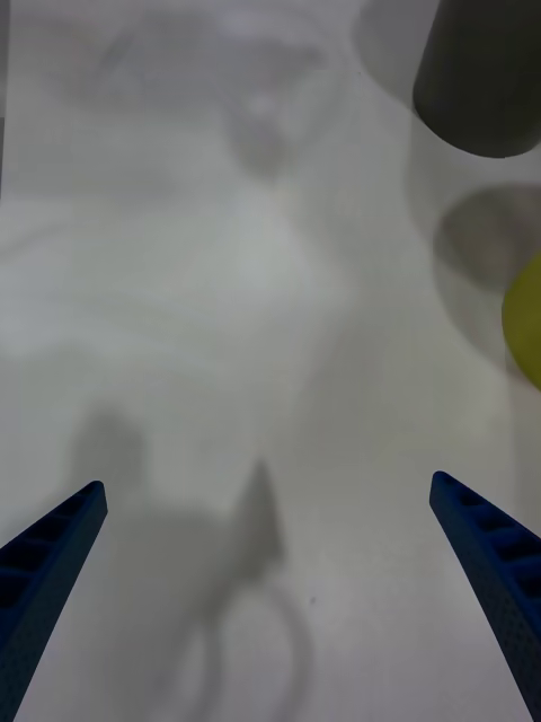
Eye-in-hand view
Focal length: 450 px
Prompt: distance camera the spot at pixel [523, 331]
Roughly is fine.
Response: 0.37 m.

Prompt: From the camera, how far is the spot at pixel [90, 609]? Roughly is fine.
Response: 0.27 m.

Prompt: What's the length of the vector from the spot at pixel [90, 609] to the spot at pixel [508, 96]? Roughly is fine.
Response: 0.55 m.

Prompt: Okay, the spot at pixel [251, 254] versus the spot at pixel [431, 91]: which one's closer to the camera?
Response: The spot at pixel [251, 254].

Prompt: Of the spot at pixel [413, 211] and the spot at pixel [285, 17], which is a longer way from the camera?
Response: The spot at pixel [285, 17].

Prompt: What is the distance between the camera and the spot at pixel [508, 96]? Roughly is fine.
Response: 0.42 m.

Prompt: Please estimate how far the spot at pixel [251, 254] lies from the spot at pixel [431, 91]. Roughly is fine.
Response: 0.28 m.

